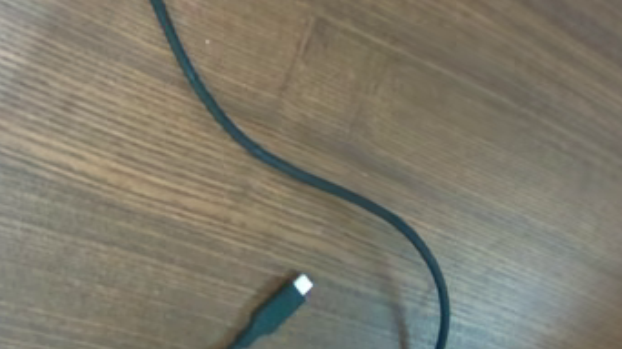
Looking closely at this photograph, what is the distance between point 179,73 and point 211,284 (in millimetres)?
87

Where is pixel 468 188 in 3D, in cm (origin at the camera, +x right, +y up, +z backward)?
(7.5, -0.7, -28.8)

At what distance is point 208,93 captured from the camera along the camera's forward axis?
23.7 centimetres

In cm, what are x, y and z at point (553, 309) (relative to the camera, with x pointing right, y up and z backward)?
(12.9, -7.2, -31.3)

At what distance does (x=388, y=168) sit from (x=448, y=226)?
0.044 meters

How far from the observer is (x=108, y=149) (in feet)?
0.744

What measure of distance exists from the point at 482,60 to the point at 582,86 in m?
0.062

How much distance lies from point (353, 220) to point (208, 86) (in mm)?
87

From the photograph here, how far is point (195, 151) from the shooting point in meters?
0.239

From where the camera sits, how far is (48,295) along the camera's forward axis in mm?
221

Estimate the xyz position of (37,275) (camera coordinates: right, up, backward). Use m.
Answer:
(-0.105, -0.039, -0.219)

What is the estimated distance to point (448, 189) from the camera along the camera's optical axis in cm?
28.4

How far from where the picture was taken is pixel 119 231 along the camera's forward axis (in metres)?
0.229

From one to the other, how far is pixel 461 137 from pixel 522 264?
0.076 meters

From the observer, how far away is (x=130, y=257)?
0.759 ft

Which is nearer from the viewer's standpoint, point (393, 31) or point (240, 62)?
point (240, 62)

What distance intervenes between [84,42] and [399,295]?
174 millimetres

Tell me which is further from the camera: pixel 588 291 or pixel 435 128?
pixel 588 291

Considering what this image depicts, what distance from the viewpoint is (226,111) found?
9.58 inches

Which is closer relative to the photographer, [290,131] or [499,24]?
[290,131]

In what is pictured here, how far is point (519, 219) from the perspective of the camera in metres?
0.300

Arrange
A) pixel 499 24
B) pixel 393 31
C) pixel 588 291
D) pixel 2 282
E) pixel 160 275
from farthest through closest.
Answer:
pixel 588 291
pixel 499 24
pixel 393 31
pixel 160 275
pixel 2 282

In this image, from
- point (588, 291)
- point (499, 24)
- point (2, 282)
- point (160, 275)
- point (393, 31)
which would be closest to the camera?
point (2, 282)
